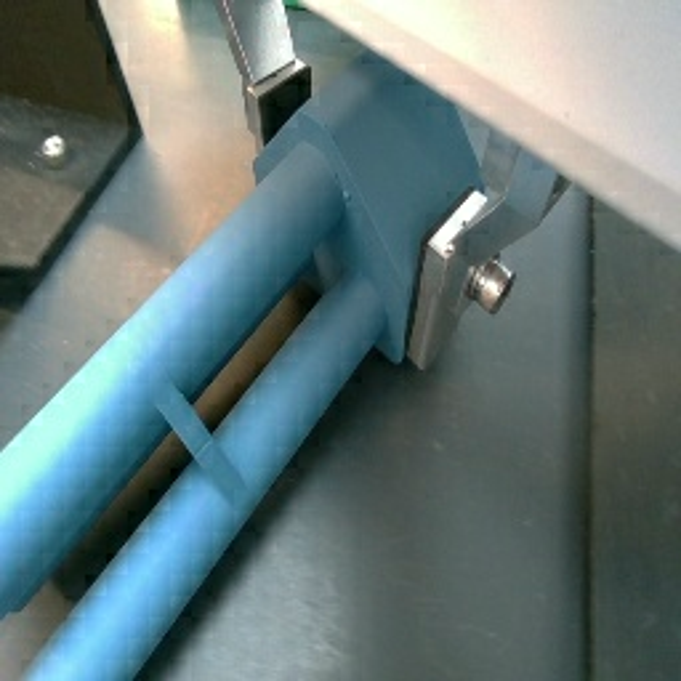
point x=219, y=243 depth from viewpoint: 11.0 cm
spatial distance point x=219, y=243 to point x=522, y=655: 11.3 cm
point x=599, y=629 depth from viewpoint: 10.1 cm
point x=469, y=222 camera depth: 10.8 cm
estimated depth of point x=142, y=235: 17.6 cm
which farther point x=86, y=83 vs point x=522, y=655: point x=86, y=83
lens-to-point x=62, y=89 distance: 19.5 cm
